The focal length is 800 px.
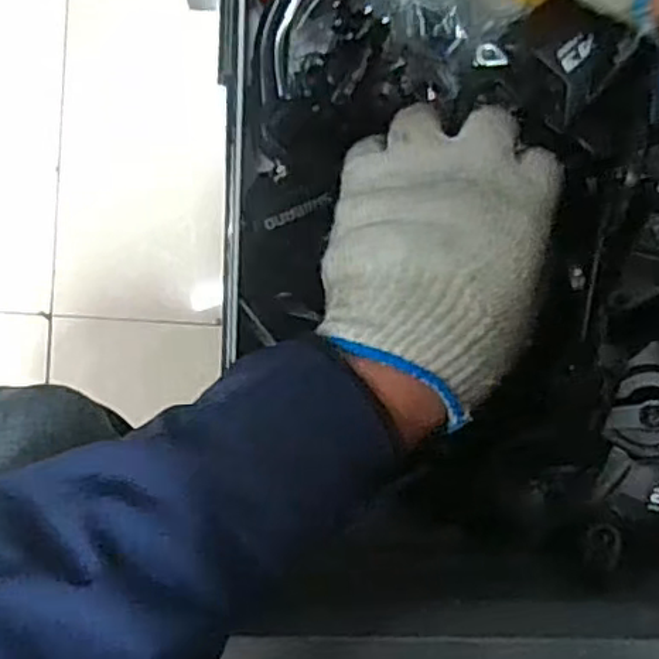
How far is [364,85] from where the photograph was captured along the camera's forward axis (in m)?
0.403

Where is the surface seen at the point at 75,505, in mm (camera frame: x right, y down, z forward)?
(-90, 62, 283)

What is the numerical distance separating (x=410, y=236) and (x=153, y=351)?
0.400 meters

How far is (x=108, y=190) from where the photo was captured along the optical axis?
0.671m

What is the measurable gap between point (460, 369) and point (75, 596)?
166 millimetres

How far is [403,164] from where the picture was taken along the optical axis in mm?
358

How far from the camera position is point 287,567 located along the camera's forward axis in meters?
0.302

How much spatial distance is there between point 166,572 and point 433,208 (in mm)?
180

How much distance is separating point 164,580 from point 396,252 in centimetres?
15.8

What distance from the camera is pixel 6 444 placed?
1.122ft

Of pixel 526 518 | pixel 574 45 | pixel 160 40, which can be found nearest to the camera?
pixel 574 45

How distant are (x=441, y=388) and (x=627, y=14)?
0.172m

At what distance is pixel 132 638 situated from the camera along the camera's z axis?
270 mm

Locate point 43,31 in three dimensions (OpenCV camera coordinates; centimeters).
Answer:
(-24.8, -25.8, 66.4)

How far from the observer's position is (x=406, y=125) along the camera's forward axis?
0.371m

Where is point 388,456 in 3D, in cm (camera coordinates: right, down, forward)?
(2.2, 4.8, 31.3)

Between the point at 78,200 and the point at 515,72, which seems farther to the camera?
the point at 78,200

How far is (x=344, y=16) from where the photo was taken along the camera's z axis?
0.413 metres

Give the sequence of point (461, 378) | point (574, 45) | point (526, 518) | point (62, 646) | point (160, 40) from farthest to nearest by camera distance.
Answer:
point (160, 40)
point (526, 518)
point (574, 45)
point (461, 378)
point (62, 646)

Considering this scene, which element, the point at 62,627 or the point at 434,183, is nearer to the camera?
the point at 62,627

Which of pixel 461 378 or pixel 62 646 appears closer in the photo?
pixel 62 646

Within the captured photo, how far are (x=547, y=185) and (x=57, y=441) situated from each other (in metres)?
0.247

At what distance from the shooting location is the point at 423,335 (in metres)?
0.322
